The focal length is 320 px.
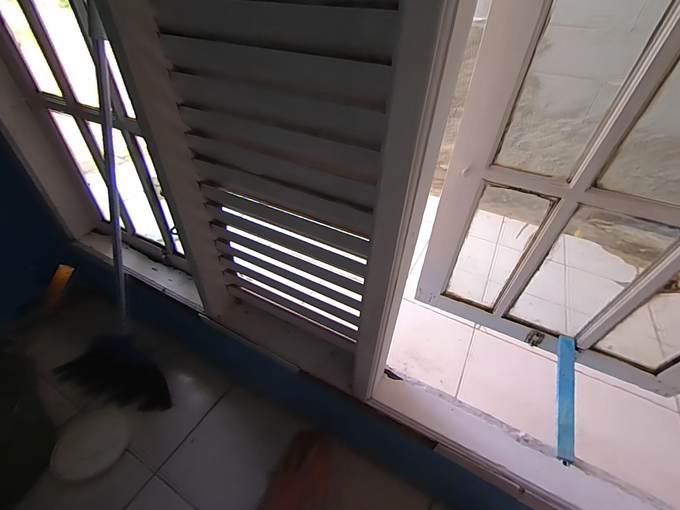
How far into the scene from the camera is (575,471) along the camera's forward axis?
2.031 feet

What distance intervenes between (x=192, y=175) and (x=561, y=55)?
2.056 m

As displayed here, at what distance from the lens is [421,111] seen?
31.5cm

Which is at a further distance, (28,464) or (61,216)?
(61,216)

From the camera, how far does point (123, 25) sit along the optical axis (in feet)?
1.485

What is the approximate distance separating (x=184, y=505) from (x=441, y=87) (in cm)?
111.4

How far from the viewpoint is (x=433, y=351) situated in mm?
1182

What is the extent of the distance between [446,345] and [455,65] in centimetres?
107.4

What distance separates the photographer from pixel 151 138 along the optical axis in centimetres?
54.8

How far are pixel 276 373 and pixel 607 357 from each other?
917 millimetres

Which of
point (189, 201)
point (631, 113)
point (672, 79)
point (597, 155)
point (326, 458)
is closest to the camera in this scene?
point (631, 113)

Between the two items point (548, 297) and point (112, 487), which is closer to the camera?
point (112, 487)

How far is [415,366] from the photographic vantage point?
1130 mm

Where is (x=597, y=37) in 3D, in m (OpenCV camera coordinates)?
(1.299, -1.100, 1.596)

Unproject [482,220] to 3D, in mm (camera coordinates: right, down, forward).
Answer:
(300, -73, 665)

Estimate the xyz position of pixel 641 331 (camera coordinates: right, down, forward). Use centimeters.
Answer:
(125.4, 32.0, 131.6)

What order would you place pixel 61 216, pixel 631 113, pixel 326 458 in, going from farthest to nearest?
pixel 61 216
pixel 326 458
pixel 631 113

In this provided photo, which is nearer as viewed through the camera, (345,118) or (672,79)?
(345,118)

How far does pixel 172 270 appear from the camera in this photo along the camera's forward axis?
1.038 meters

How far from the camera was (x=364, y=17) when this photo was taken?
418mm

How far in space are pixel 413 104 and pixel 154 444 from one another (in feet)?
3.580

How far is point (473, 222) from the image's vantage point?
67.6 cm

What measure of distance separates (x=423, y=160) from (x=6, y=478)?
43.90 inches
